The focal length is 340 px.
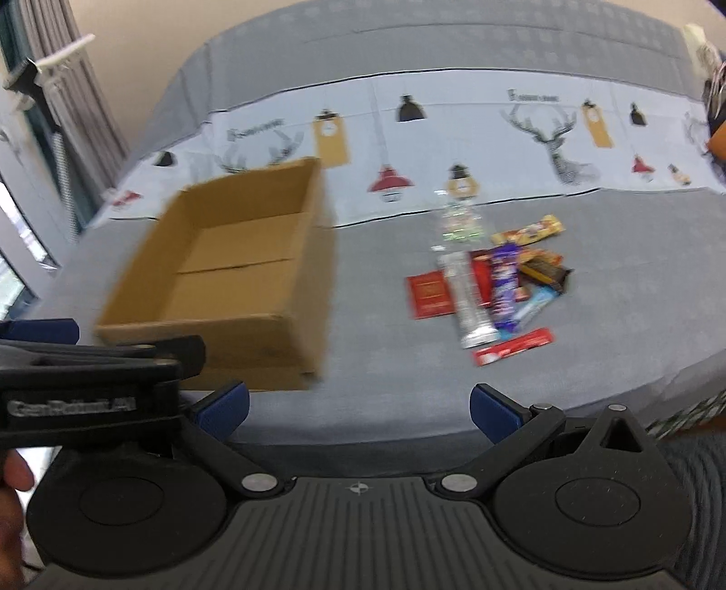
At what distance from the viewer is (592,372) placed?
34.1cm

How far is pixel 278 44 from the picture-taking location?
0.586 meters

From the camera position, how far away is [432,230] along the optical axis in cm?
55.1

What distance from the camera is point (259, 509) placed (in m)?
0.049

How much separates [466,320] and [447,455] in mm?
167

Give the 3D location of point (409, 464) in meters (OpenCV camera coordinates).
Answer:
(0.055, 0.186, 0.370)

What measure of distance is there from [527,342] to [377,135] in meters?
0.477

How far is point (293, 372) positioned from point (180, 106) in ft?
2.441

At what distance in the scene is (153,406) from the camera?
76mm

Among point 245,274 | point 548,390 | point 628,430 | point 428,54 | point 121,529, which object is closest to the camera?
point 121,529

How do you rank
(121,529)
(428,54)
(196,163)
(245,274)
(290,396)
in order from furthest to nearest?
(196,163), (428,54), (245,274), (290,396), (121,529)

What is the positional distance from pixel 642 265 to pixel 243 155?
785 mm

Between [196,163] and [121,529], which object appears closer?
[121,529]

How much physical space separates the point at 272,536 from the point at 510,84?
0.820m

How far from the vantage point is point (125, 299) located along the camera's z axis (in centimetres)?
40.4

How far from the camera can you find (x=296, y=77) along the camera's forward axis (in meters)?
0.601

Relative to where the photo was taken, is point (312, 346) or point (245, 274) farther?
point (245, 274)

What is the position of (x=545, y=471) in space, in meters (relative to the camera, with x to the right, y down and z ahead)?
(0.037, 0.034, 0.056)

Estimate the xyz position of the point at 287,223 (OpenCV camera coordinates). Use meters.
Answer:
(-0.136, -0.149, 0.590)

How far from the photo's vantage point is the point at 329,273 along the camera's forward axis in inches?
19.47

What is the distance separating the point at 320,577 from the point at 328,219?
20.59 inches

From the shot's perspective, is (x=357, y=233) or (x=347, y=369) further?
(x=357, y=233)

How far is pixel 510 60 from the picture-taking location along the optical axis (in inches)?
22.13
